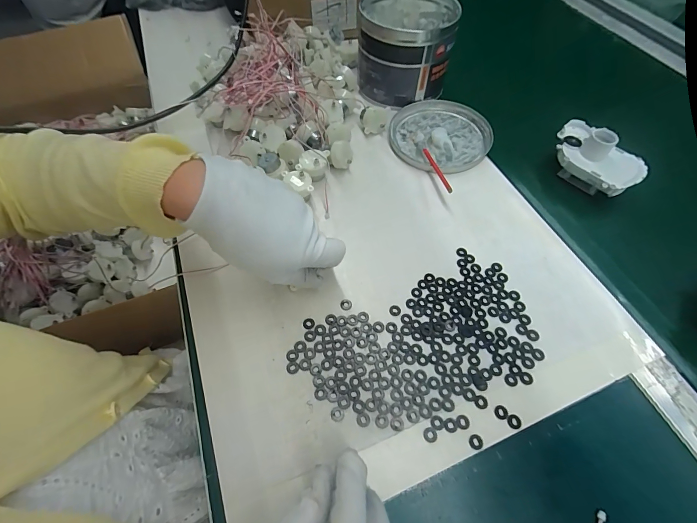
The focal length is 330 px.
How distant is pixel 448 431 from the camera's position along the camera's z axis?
0.261m

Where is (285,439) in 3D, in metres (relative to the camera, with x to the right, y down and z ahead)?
(-0.048, 0.137, 0.256)

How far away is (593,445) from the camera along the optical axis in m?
0.256

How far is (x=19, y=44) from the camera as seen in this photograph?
1.807 ft

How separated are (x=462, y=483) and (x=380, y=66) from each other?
1.517 ft

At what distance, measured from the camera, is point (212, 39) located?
0.551m

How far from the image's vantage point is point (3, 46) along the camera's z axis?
0.546 metres

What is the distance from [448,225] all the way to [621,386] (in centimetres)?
20.8

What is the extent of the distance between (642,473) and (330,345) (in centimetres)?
25.5

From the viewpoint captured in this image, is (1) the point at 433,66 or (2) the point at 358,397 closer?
(2) the point at 358,397

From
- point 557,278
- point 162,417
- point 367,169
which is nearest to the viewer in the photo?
point 162,417

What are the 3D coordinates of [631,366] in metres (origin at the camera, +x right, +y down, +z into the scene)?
(0.242, 0.090, 0.284)

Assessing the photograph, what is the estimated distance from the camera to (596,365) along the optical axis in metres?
0.285

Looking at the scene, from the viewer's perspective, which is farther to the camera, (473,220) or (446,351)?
(473,220)

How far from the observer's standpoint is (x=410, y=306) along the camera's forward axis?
0.316 m

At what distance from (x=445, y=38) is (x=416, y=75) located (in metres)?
0.050

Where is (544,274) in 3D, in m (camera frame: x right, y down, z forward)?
(0.195, 0.013, 0.331)

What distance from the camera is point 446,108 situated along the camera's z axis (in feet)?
1.538

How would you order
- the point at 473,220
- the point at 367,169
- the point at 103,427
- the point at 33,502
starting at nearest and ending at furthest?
the point at 33,502 < the point at 103,427 < the point at 473,220 < the point at 367,169

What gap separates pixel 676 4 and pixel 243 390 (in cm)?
118.0

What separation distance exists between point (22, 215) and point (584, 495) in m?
0.470

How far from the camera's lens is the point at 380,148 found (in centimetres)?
43.2

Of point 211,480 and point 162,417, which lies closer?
point 211,480
